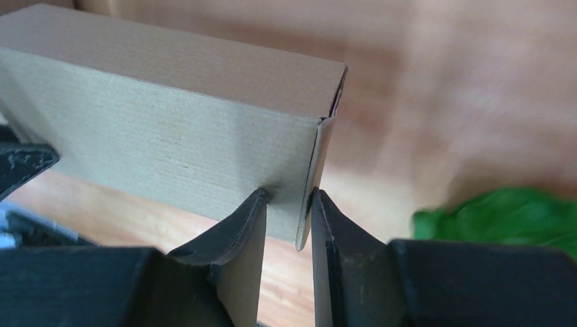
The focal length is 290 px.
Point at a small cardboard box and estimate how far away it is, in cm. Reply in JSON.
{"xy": [183, 117], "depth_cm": 12.7}
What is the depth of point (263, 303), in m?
0.32
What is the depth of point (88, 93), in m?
0.13
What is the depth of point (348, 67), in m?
0.19
